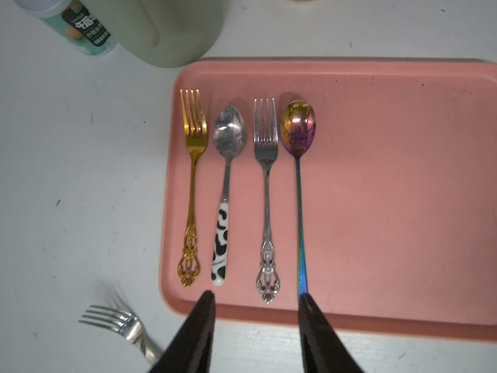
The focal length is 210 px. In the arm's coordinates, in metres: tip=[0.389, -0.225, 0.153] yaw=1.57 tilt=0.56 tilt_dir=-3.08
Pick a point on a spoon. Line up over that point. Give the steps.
Spoon: pixel (229, 135)
Going straight down, the gripper lands at: (263, 242)
Offset right in the picture ~ -0.037 m
Offset up in the picture ~ 0.112 m
Picture right, in the arm's axes = (cos(yaw), sin(yaw)) = (cos(1.57), sin(1.57)) = (0.001, 1.000)
Picture up, in the arm's axes = (-sin(yaw), cos(yaw)) = (-1.000, 0.001)
Move = offset right * picture right + offset up * picture up = -0.037 * (0.001, 1.000) + 0.112 * (-1.000, 0.001) = (-0.112, -0.037) m
Goal = tip + move = (0.389, -0.225) + (-0.112, -0.037) = (0.277, -0.262) m
Distance to move = sqrt((-0.112)**2 + (-0.037)**2) = 0.118 m
Lined up already (within 0.02 m)? 0.118 >= 0.02, so no
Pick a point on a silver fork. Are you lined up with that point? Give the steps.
Silver fork: pixel (265, 139)
Going straight down, the gripper lands at: (263, 242)
Offset right in the picture ~ 0.002 m
Offset up in the picture ~ 0.110 m
Picture right, in the arm's axes = (cos(yaw), sin(yaw)) = (cos(1.57), sin(1.57)) = (0.001, 1.000)
Picture up, in the arm's axes = (-sin(yaw), cos(yaw)) = (-1.000, 0.001)
Move = offset right * picture right + offset up * picture up = 0.002 * (0.001, 1.000) + 0.110 * (-1.000, 0.001) = (-0.110, 0.002) m
Goal = tip + move = (0.389, -0.225) + (-0.110, 0.002) = (0.279, -0.223) m
Distance to move = sqrt((-0.110)**2 + 0.002**2) = 0.110 m
Lined up (within 0.02 m)? 0.110 >= 0.02, so no
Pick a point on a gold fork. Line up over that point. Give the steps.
Gold fork: pixel (194, 119)
Going straight down, the gripper lands at: (263, 242)
Offset right in the picture ~ -0.080 m
Offset up in the picture ~ 0.133 m
Picture right, in the arm's axes = (cos(yaw), sin(yaw)) = (cos(1.57), sin(1.57)) = (0.001, 1.000)
Picture up, in the arm's axes = (-sin(yaw), cos(yaw)) = (-1.000, 0.001)
Move = offset right * picture right + offset up * picture up = -0.080 * (0.001, 1.000) + 0.133 * (-1.000, 0.001) = (-0.133, -0.080) m
Goal = tip + move = (0.389, -0.225) + (-0.133, -0.080) = (0.256, -0.305) m
Distance to move = sqrt((-0.133)**2 + (-0.080)**2) = 0.155 m
Lined up already (within 0.02 m)? 0.155 >= 0.02, so no
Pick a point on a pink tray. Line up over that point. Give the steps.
Pink tray: pixel (414, 163)
Going straight down, the gripper lands at: (263, 242)
Offset right in the picture ~ 0.168 m
Offset up in the picture ~ 0.081 m
Picture right, in the arm's axes = (cos(yaw), sin(yaw)) = (cos(1.57), sin(1.57)) = (0.001, 1.000)
Picture up, in the arm's axes = (-sin(yaw), cos(yaw)) = (-1.000, 0.001)
Move = offset right * picture right + offset up * picture up = 0.168 * (0.001, 1.000) + 0.081 * (-1.000, 0.001) = (-0.081, 0.168) m
Goal = tip + move = (0.389, -0.225) + (-0.081, 0.168) = (0.308, -0.057) m
Distance to move = sqrt((-0.081)**2 + 0.168**2) = 0.187 m
Lined up already (within 0.02 m)? 0.187 >= 0.02, so no
